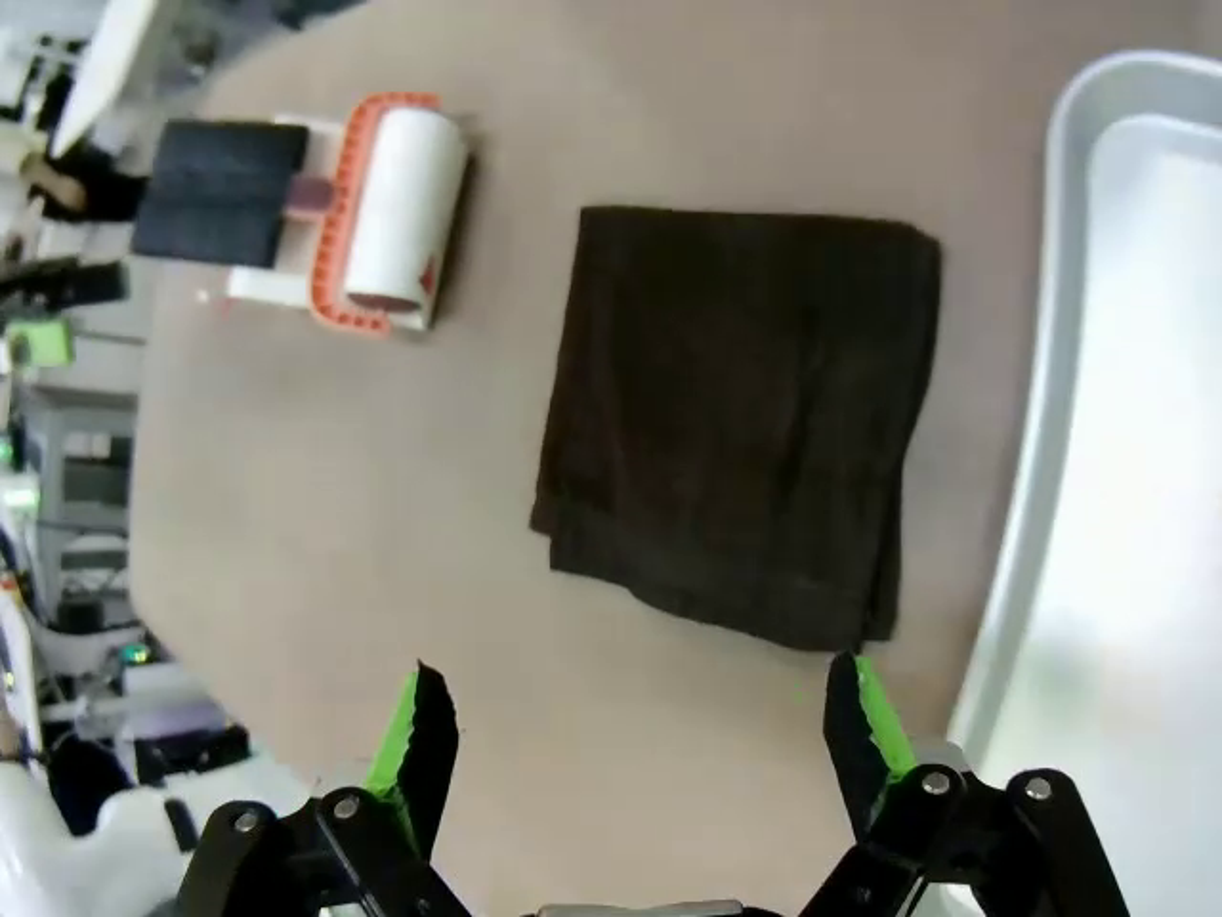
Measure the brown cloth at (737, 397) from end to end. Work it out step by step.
Real size ≈ 16.8 cm
Edge pixels: (706, 621), (763, 214)
Apparent size = √((763 − 706)² + (621 − 214)²) = 411 px
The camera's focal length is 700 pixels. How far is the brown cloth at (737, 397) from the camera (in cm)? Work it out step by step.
Depth = focal length × real size ÷ apparent size = 700 × 16.8 ÷ 411 = 28.6 cm
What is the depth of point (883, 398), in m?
0.24
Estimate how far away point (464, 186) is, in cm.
37.2
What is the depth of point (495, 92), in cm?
36.5
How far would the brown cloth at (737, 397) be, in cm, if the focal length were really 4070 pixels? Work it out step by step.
Depth = focal length × real size ÷ apparent size = 4070 × 16.8 ÷ 411 = 166.4 cm
